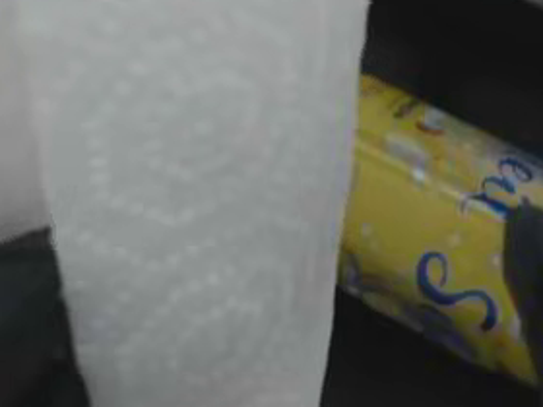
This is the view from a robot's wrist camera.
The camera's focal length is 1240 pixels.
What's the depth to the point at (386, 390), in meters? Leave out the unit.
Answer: 0.406
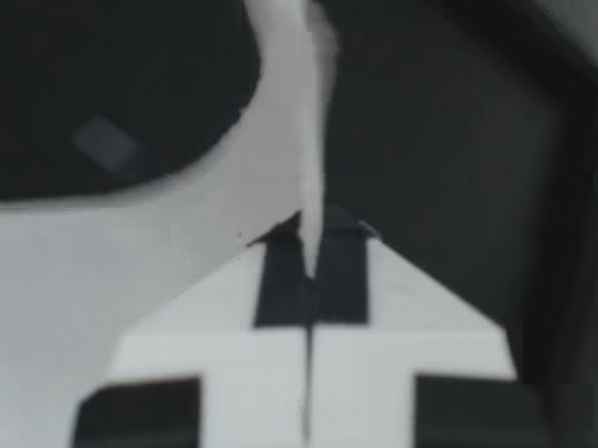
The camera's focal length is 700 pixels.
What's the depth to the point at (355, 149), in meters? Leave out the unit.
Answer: 0.376
